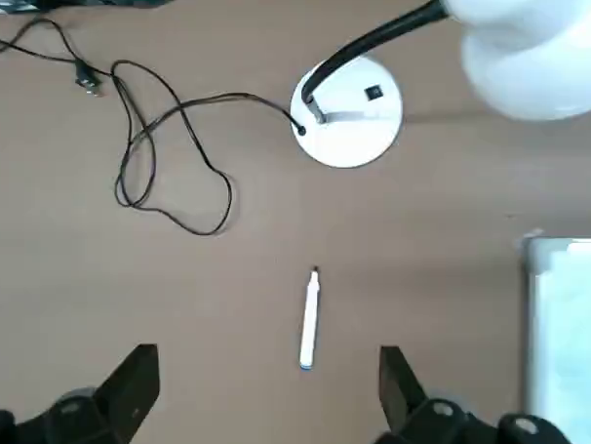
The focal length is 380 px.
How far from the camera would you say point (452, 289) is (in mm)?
483

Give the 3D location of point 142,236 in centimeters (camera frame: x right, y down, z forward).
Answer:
(-21.2, 2.0, 52.2)

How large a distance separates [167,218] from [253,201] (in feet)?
0.401

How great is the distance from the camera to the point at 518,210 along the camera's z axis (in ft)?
1.548

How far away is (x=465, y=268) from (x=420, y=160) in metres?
0.149

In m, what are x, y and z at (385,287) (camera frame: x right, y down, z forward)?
(0.117, 0.085, 0.491)

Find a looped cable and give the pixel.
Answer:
[164, 155]

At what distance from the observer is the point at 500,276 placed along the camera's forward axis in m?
0.477

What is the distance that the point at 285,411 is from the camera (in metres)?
0.509

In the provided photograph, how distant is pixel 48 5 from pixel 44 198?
26.8 cm

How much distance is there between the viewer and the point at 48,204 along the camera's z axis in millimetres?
534

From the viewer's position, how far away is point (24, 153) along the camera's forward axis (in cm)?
53.5

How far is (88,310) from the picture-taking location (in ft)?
1.748

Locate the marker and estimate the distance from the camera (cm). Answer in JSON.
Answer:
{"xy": [309, 318], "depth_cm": 49.6}

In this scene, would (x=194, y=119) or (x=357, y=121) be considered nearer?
(x=357, y=121)

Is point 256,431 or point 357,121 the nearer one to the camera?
point 357,121

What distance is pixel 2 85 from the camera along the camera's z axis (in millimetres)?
535

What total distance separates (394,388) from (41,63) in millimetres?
630

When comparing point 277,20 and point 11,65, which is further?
point 11,65
